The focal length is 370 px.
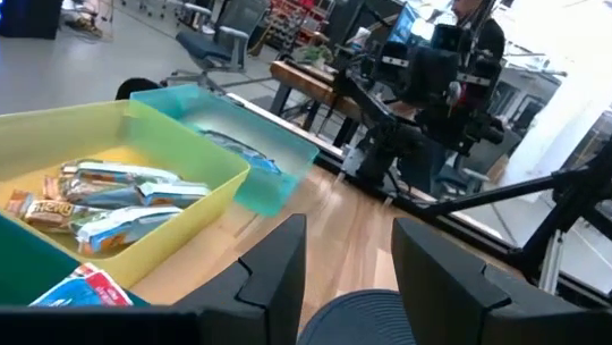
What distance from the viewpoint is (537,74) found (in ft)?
13.256

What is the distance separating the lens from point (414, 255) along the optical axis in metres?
0.086

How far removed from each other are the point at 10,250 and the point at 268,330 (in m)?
0.251

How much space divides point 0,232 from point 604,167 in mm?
823

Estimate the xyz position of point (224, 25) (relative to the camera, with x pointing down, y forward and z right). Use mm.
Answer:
(-1316, 3310, -722)

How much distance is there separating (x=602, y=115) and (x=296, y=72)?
12.154ft

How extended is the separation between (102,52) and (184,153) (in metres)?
3.506

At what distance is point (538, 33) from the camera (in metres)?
4.034

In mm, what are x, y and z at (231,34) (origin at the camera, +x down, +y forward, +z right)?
(-1185, 3177, -634)

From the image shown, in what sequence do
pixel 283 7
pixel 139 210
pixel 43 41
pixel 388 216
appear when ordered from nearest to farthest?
pixel 139 210
pixel 388 216
pixel 43 41
pixel 283 7

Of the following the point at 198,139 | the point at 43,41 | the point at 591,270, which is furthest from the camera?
the point at 43,41

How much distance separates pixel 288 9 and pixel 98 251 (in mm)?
4887

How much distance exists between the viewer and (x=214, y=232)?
42.8cm

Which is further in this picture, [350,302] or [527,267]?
[527,267]

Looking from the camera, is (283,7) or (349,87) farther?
(283,7)

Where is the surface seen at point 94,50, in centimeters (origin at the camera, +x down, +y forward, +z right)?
(-108.7, 333.0, -187.9)

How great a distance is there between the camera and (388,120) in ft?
2.316

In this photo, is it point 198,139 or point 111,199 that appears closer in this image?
point 111,199

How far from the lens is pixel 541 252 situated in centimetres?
69.6

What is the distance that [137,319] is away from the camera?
3.5 centimetres

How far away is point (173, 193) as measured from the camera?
39.5 cm

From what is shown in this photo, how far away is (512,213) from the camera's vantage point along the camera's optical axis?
123.58 inches
